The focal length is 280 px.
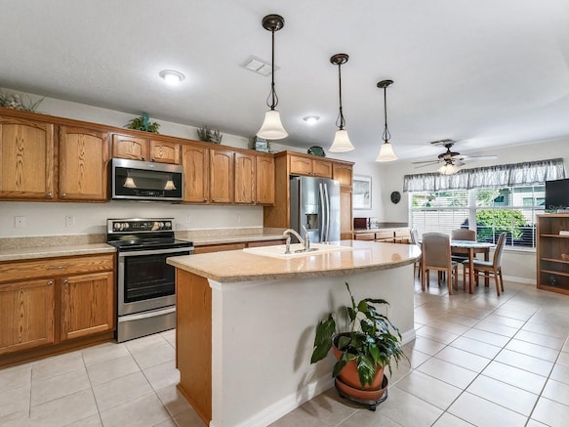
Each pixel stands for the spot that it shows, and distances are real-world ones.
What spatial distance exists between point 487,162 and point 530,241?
157 cm

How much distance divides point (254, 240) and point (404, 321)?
1958 mm

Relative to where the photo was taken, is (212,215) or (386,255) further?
(212,215)

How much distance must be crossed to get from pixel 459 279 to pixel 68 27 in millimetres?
6587

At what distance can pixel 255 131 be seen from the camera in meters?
4.17

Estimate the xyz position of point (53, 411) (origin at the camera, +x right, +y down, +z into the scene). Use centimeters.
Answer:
(-145, 124, 175)

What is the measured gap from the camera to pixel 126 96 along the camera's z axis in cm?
286

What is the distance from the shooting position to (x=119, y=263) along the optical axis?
8.86 feet

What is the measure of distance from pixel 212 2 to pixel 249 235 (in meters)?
3.06

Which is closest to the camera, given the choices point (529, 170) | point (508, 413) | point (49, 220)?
point (508, 413)

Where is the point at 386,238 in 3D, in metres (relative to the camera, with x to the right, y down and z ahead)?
(1.96, 0.49, 5.63)

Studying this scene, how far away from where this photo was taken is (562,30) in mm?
1952

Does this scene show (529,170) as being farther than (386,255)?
Yes

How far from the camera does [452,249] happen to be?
476 centimetres

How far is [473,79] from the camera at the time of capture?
2.67m

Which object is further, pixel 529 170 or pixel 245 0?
pixel 529 170

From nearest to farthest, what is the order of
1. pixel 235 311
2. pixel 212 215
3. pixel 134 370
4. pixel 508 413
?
1. pixel 235 311
2. pixel 508 413
3. pixel 134 370
4. pixel 212 215

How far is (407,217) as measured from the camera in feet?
22.0

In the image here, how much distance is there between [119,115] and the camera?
3.27 meters

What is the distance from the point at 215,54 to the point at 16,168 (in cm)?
207

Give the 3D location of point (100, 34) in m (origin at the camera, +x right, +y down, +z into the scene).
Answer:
(-1.28, -1.24, 1.89)

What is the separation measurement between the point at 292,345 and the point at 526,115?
4.05 m

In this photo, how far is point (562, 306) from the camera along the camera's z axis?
392 centimetres
